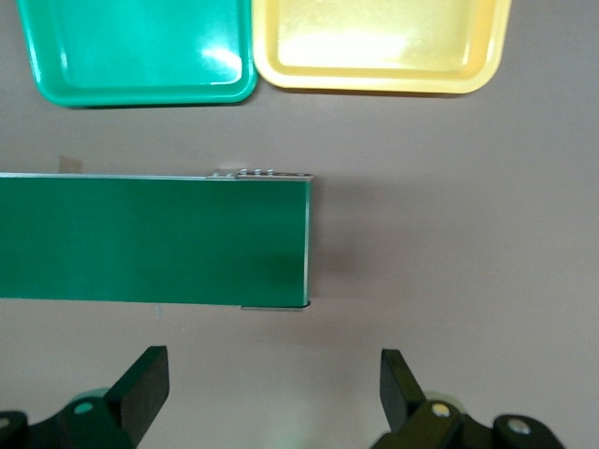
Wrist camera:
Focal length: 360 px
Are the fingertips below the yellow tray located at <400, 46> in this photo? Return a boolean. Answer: True
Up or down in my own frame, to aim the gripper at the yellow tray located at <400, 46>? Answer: Up
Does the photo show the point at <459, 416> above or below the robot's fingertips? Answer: Below
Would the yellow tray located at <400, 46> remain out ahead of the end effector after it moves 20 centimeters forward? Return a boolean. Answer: True
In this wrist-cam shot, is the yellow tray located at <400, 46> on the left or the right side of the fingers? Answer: right
